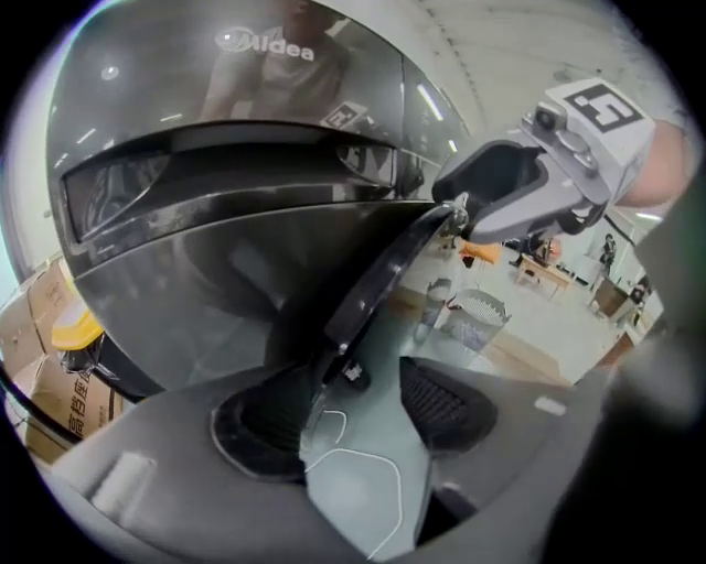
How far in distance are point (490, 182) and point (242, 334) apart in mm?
241

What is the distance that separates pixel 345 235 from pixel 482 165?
14.1cm

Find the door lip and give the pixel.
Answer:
(381,270)

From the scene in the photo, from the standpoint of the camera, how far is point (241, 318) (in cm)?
7.7

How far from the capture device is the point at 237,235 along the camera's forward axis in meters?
0.061

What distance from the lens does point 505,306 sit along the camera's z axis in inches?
31.62

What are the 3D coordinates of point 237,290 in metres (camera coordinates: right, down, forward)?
(-0.058, 0.005, 0.070)

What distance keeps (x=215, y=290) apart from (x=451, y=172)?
0.608 ft

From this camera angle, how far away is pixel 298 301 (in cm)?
10.2

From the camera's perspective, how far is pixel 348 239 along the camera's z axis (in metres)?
0.110

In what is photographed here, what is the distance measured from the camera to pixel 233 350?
80 mm

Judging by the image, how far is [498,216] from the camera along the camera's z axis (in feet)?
0.299

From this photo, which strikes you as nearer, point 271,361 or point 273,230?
point 273,230

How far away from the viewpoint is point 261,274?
0.253 ft

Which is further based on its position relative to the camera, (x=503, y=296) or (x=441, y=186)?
(x=503, y=296)

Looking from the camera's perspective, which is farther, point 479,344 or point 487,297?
point 487,297

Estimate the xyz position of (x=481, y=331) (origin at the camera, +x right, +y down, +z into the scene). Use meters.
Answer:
(0.685, 0.277, 0.771)
